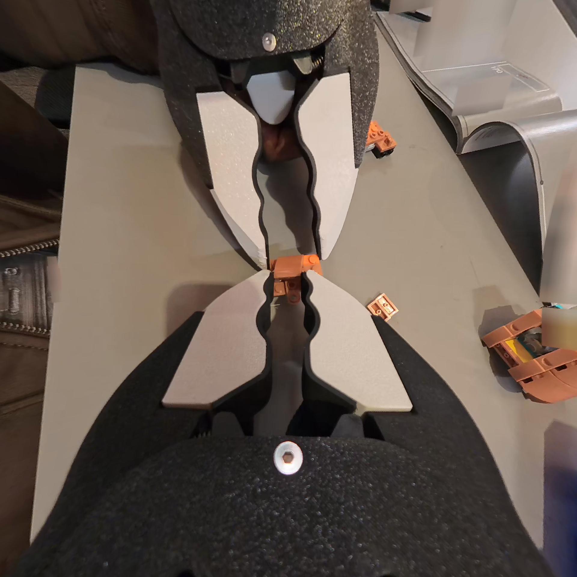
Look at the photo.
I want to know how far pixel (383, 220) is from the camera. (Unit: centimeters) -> 19.4 cm, roughly.
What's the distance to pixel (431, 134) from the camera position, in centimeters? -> Maybe 22.8 cm.
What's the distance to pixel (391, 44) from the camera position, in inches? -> The camera is 10.0 in from pixel (391, 44).
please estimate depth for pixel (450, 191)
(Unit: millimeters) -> About 212 mm from the camera.
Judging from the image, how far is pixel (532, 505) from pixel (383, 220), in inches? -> 8.2 in or so.
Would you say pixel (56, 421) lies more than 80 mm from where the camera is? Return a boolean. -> true
